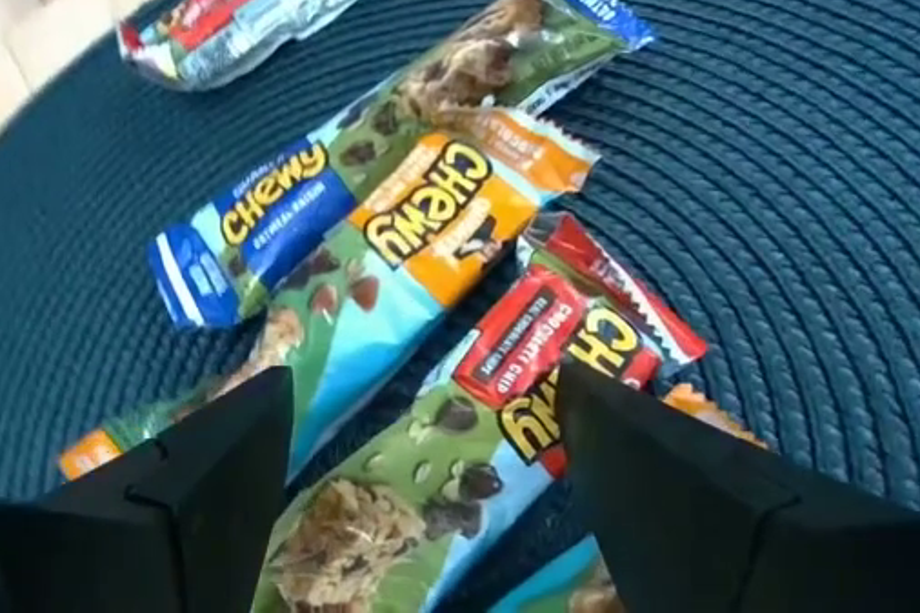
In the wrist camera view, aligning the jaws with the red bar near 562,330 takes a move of one inch right and zero inches up.
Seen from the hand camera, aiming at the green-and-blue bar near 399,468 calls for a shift down.
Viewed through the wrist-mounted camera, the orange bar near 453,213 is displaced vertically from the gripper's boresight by one inch up.
